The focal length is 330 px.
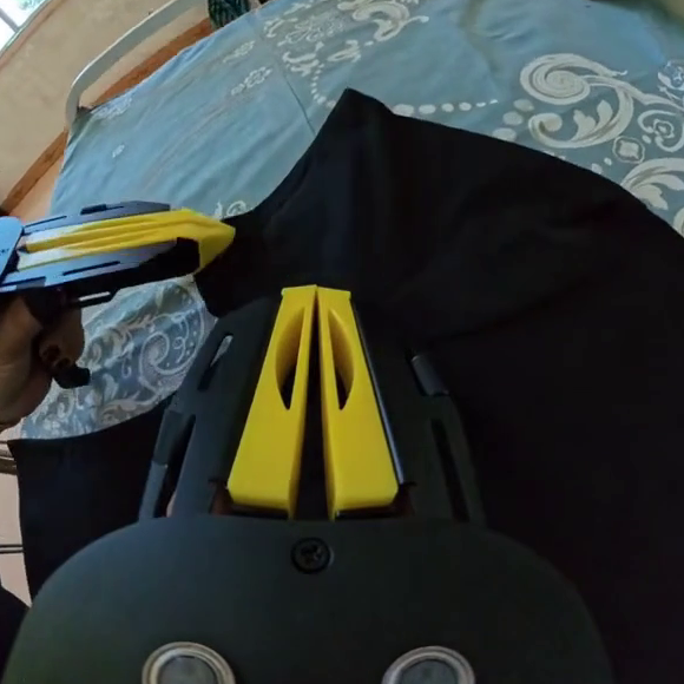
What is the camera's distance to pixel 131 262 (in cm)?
15.4

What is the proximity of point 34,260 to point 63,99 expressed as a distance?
3.296 meters

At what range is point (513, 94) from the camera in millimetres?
203

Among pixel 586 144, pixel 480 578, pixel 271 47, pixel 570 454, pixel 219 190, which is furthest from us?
pixel 271 47

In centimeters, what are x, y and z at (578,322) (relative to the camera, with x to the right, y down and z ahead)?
(12.9, -0.7, 15.4)

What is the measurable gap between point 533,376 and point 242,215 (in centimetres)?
23.6

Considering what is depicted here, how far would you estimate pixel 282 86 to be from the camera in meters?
0.289

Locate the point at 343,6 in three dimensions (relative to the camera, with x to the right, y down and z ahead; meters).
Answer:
(0.015, -0.472, 0.315)

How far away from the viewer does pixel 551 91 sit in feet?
0.632

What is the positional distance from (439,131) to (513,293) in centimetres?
13.7

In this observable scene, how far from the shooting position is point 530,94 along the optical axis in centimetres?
19.9

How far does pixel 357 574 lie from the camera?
0.154 ft

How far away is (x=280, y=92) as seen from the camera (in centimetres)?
28.7

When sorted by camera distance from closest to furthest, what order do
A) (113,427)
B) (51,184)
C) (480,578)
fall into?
(480,578) → (113,427) → (51,184)

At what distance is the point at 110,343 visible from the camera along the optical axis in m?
0.260

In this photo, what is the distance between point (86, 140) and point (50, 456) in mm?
563

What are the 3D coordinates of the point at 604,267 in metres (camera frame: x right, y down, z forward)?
(0.152, -0.038, 0.153)

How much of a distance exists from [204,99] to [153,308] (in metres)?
0.301

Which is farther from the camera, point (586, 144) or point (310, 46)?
point (310, 46)

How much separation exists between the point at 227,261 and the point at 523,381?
0.695 ft

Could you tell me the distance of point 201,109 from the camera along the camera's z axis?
329 mm

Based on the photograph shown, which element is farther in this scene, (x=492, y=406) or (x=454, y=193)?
(x=454, y=193)
